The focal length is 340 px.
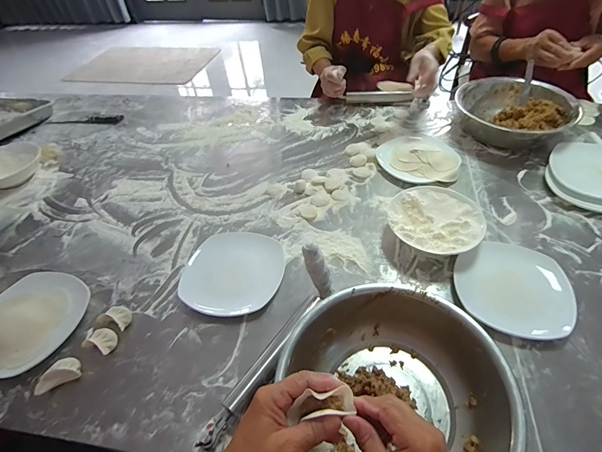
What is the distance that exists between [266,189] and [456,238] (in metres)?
0.424

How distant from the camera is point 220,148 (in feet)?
3.027

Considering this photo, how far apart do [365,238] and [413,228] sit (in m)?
0.094

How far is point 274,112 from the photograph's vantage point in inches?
40.81

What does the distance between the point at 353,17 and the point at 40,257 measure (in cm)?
102.8

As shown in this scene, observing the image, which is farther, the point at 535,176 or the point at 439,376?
the point at 535,176

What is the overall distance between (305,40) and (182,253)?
81.8cm

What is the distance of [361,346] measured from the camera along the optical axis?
509 mm

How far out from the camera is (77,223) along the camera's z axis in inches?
29.98

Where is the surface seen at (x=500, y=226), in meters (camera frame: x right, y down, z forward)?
(0.400, 0.000, 0.657)

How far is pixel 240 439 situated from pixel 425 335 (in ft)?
0.997

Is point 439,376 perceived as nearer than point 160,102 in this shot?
Yes

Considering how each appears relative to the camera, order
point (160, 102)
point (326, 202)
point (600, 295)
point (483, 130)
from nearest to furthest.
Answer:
point (600, 295) → point (326, 202) → point (483, 130) → point (160, 102)

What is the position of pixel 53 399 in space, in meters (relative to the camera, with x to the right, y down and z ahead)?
(-0.357, 0.252, 0.508)

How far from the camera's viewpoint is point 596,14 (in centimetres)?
93.7

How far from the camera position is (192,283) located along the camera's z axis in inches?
23.92

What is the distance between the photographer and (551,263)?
0.565 metres

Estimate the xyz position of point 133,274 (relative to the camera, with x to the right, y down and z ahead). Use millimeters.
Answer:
(-314, 91, 654)

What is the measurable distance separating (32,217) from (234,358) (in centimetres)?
60.2

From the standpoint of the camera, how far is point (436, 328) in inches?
18.53

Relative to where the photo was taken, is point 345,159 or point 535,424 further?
point 345,159

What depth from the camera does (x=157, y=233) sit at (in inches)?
28.34

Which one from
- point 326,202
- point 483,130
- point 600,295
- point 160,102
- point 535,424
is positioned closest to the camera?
point 535,424
